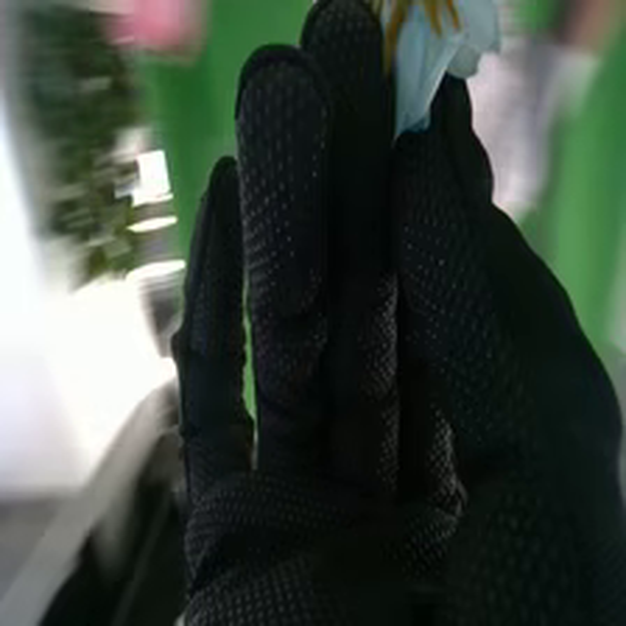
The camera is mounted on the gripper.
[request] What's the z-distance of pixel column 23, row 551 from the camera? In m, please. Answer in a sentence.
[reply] That's 1.91m.
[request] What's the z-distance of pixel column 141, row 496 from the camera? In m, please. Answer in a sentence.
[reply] That's 2.23m.
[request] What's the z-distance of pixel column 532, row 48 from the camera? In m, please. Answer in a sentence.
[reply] That's 0.65m.
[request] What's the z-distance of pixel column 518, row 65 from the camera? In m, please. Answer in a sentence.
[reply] That's 0.65m.
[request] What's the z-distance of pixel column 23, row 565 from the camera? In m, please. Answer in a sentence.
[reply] That's 1.85m.
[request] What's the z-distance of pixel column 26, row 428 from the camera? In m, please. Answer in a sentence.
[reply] That's 2.05m.
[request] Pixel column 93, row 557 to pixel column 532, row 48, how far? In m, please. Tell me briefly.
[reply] 2.48m
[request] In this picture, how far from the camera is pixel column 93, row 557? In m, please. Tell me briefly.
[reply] Roughly 1.91m from the viewpoint.
